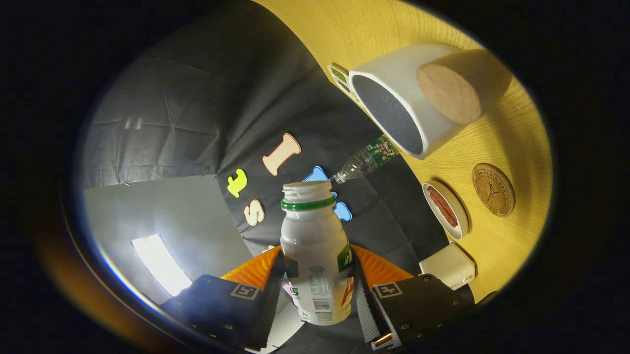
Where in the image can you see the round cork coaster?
[492,189]

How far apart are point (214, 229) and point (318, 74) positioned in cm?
151.5

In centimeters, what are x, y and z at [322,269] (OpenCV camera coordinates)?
(0.2, 6.8, 9.6)

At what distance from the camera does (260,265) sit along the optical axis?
96mm

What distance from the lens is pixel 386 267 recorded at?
0.297 feet

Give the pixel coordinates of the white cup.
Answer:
(408, 103)

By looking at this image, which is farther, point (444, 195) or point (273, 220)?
point (273, 220)

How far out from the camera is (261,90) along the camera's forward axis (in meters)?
0.699

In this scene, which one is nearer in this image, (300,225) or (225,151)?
(300,225)

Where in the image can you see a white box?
[448,265]

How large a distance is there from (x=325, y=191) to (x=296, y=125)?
2.863 ft

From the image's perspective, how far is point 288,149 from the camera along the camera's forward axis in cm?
90.8

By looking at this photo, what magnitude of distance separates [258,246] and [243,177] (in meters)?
0.623

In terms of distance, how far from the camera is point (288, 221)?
0.108m

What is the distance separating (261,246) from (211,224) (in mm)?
501

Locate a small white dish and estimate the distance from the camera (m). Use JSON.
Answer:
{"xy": [445, 209], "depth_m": 0.299}

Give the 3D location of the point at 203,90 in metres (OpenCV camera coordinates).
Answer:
(-0.579, -0.532, 0.510)

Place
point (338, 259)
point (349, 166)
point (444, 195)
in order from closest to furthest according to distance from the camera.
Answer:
point (338, 259) → point (444, 195) → point (349, 166)

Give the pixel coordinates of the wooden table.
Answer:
(512,246)

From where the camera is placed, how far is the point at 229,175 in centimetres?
119.1

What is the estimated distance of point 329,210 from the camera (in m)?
0.108

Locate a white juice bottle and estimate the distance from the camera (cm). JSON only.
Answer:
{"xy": [315, 250], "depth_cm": 9.9}

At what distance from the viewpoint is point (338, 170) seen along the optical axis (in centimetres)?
80.3
